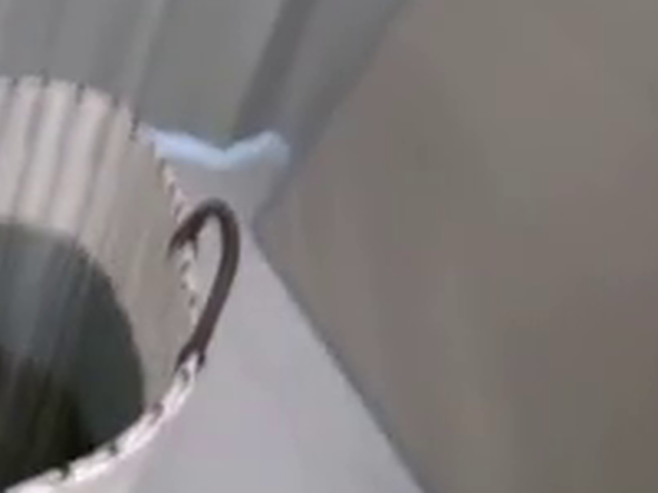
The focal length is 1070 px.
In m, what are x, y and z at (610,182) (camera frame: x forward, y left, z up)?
(1.248, -0.314, 0.071)

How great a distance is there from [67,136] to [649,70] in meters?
0.642

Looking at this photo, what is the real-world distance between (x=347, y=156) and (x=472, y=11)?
27.3cm

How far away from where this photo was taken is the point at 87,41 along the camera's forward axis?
1518mm

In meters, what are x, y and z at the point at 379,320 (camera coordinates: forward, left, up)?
(1.479, -0.066, -0.102)

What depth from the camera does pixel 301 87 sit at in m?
1.833

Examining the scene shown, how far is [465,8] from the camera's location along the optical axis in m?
1.421

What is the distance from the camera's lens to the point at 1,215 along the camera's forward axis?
1002mm

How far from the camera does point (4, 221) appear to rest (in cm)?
100.6

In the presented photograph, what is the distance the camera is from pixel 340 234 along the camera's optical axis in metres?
1.554

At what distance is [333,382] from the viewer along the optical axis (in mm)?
1465

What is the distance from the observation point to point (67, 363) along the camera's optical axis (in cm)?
106.8

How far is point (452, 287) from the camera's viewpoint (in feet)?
4.571

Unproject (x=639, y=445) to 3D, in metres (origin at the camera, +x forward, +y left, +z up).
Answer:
(1.197, -0.341, -0.221)

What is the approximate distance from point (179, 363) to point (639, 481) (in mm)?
660

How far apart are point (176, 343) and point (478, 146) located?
667 millimetres

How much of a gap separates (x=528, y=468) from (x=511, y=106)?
444 mm
